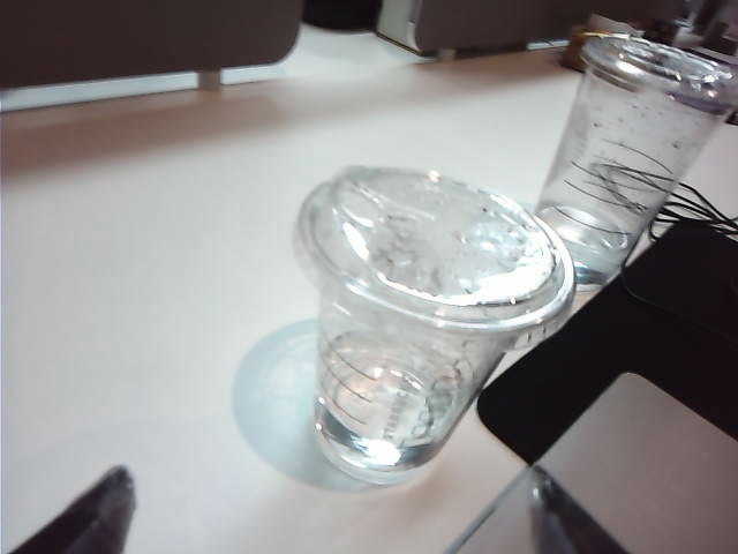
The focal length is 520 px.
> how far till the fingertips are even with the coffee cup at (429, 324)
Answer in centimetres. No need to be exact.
6cm from the fingertips.
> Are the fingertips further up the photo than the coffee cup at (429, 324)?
No.
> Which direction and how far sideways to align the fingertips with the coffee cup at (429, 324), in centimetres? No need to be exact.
Roughly 2cm to the right.
